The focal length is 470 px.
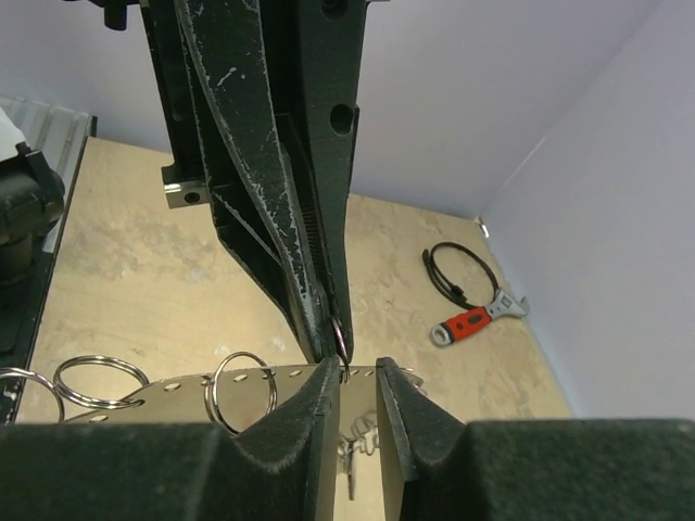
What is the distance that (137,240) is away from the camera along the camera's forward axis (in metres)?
0.594

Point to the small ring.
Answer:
(340, 338)

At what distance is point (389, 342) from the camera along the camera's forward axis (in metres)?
0.655

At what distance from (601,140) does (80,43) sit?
2.583 ft

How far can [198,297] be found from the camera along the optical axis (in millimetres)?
575

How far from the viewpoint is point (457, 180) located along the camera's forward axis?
0.924m

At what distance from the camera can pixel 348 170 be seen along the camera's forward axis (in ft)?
0.513

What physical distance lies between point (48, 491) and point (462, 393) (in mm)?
665

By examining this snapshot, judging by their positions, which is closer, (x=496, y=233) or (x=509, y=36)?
(x=509, y=36)

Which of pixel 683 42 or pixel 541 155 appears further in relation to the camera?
pixel 541 155

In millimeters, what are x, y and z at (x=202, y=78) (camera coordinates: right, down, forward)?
(-41, -52, 136)

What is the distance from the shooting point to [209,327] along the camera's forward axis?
0.555 meters

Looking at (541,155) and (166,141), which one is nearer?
(166,141)

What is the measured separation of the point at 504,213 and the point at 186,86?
2.856 ft

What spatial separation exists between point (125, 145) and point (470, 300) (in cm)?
59.0

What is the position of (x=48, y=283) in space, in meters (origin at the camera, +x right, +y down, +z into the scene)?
(-0.319, 0.025, 0.511)

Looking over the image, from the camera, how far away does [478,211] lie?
100.4 cm

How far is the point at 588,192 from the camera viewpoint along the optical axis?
779 millimetres
